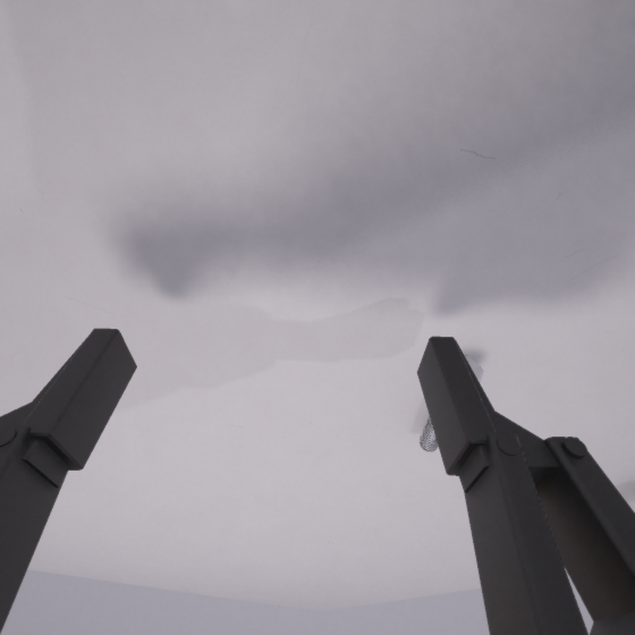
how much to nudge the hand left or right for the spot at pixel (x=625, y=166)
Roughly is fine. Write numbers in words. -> right: nine centimetres
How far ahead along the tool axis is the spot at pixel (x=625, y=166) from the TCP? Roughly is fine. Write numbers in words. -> two centimetres
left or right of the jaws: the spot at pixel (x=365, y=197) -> right
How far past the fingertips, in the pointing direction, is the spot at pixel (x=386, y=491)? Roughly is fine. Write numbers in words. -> three centimetres
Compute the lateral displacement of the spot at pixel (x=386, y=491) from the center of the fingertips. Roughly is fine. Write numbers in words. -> right: six centimetres
